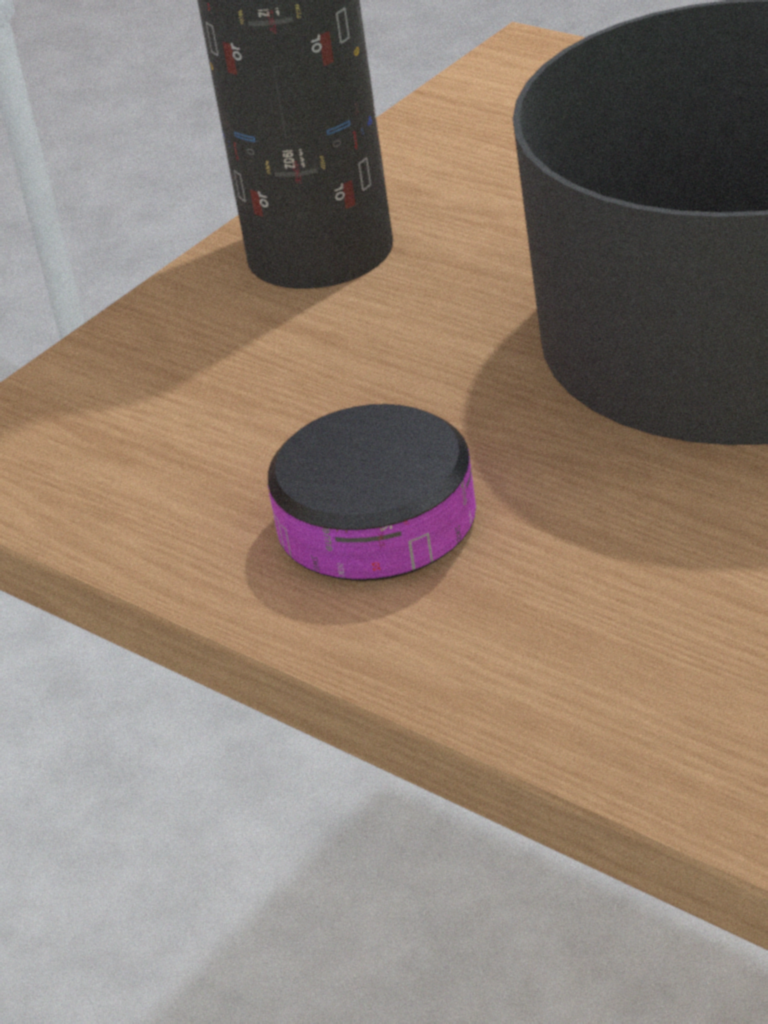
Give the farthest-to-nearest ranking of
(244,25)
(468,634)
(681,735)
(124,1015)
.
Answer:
(124,1015) → (244,25) → (468,634) → (681,735)

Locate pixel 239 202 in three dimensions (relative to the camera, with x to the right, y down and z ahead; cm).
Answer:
(-7.2, -15.4, 105.6)

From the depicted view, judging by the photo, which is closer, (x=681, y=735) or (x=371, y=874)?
(x=681, y=735)

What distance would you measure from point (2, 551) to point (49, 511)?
30mm

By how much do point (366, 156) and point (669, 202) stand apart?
152 millimetres

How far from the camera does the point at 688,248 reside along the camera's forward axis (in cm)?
85.9

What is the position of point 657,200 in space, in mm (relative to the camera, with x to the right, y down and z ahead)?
(135, -154, 1052)

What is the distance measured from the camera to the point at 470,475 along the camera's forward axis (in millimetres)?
882

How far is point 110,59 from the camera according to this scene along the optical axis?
9.320ft

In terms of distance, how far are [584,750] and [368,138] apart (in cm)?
37.8

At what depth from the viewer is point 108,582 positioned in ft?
2.939

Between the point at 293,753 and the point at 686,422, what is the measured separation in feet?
2.888

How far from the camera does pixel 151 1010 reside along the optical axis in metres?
1.545

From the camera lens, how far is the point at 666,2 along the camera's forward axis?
9.072 ft

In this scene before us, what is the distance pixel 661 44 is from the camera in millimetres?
1006

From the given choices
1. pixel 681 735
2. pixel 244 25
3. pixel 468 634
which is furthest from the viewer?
pixel 244 25

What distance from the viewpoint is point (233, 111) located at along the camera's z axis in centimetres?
101.6

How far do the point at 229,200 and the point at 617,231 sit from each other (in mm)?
1662

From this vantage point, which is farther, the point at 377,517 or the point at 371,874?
the point at 371,874

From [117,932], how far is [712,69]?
0.871 metres

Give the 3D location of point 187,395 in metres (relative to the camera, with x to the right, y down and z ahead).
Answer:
(-0.092, -0.055, 1.001)

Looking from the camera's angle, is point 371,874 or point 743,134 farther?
point 371,874

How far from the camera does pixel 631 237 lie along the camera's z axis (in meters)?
0.869
